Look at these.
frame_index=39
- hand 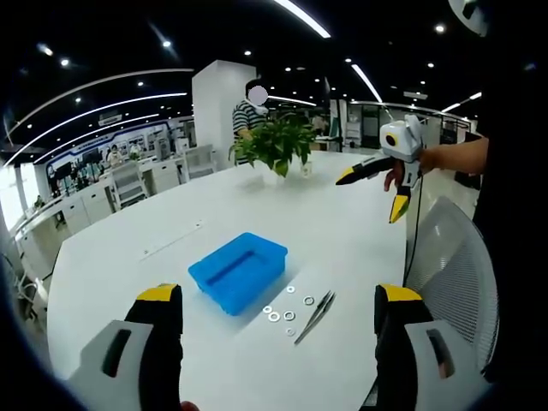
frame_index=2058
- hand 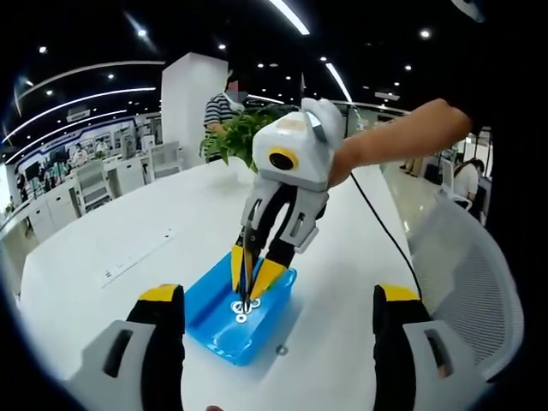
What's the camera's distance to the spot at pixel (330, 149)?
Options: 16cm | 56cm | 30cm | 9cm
16cm
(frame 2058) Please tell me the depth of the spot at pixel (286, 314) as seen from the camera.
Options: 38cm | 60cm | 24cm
24cm
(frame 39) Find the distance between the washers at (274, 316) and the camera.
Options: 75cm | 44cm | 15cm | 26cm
26cm
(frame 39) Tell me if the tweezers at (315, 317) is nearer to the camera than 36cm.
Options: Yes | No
Yes
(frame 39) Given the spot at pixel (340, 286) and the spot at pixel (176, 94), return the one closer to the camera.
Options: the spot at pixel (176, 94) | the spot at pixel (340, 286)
the spot at pixel (340, 286)
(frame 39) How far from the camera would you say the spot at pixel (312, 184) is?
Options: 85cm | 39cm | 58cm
85cm
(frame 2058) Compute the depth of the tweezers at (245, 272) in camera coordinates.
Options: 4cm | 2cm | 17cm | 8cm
17cm
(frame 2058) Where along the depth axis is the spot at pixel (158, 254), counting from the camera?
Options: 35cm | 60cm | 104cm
35cm
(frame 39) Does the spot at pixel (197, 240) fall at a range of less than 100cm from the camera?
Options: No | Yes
Yes
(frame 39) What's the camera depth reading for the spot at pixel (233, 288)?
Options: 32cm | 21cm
32cm
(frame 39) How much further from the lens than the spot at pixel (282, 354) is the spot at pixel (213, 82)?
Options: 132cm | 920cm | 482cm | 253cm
253cm
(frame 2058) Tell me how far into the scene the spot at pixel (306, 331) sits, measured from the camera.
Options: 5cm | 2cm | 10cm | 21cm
21cm
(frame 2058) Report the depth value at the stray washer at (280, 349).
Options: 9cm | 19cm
19cm
